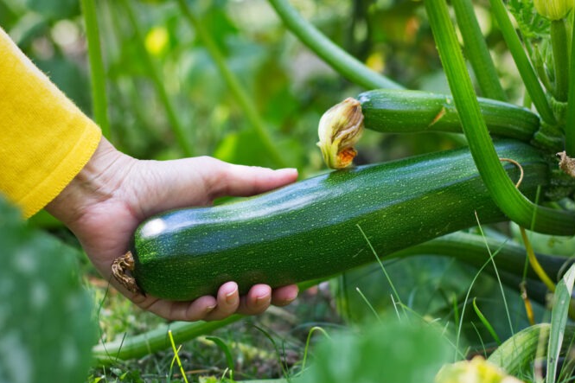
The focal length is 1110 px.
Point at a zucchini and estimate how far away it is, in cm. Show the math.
Position in the image: (317, 224)
Edges: (117, 272), (546, 169)
Apparent span = √((546 - 117)² + (272 - 169)²) = 441 px
Real span ≈ 31.2 cm
Distance from the camera = focal length × real span / apparent span = 1110 × 31.2 / 441 = 78.5 cm
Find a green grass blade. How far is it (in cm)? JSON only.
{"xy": [557, 330], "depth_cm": 68.6}
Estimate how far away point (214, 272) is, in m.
0.781
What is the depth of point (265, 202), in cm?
79.7
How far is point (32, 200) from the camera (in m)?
0.791
